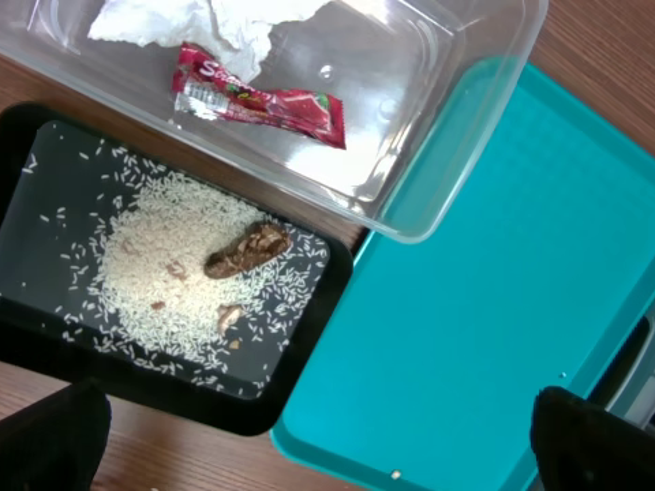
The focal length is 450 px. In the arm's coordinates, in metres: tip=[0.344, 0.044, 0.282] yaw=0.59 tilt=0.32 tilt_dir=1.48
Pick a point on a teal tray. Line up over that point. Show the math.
Teal tray: pixel (489, 314)
Going straight down, the gripper lands at: (250, 216)
Gap right in the picture ≈ 0.228 m
Gap up in the picture ≈ -0.101 m
Picture right, in the arm's axes = (cos(yaw), sin(yaw)) = (cos(0.59), sin(0.59)) = (0.831, 0.556)
Picture up, in the arm's axes = (-sin(yaw), cos(yaw)) = (-0.556, 0.831)
Move = gap right * picture right + gap up * picture up = 0.228 * (0.831, 0.556) + (-0.101) * (-0.556, 0.831) = (0.246, 0.043) m
Target = tip + move = (0.344, 0.044) + (0.246, 0.043) = (0.590, 0.087) m
Distance to move = sqrt(0.246^2 + 0.043^2) = 0.250 m
Lined up to begin with (within 0.02 m)? 0.250 >= 0.02, so no
